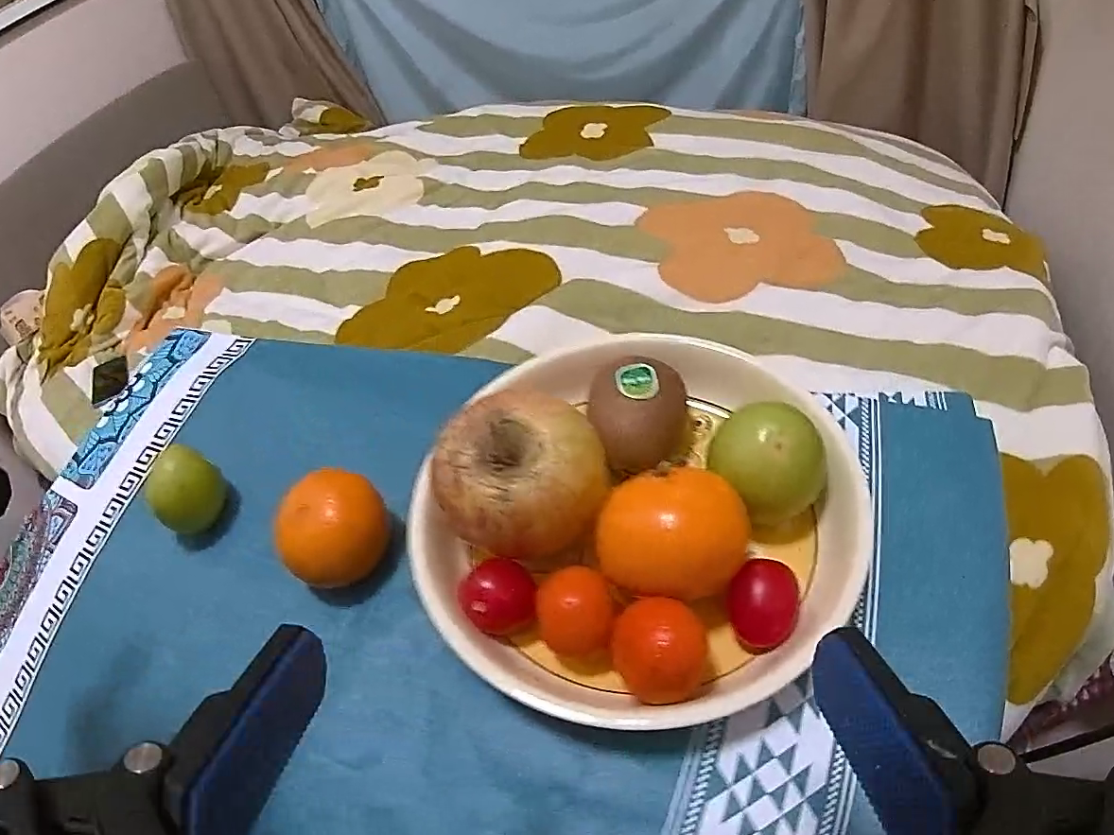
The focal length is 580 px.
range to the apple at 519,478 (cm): 22.0
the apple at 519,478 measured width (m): 0.072
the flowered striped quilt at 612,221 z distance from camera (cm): 77.4
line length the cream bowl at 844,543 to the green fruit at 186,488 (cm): 33.5
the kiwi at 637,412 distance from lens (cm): 26.2
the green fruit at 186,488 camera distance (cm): 27.7
